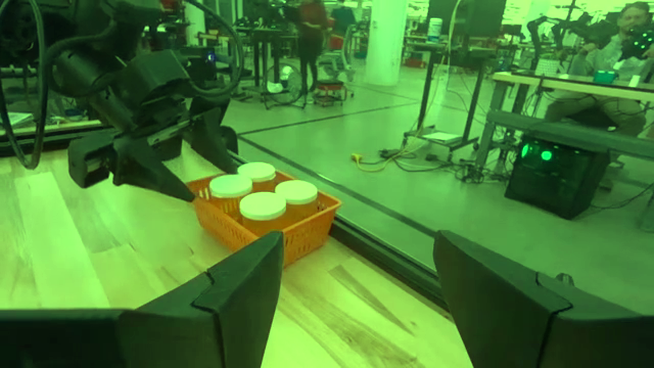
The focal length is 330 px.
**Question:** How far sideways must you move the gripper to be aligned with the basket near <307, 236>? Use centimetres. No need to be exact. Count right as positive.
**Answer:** -3

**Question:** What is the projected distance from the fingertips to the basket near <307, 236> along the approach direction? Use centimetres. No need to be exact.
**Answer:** 21

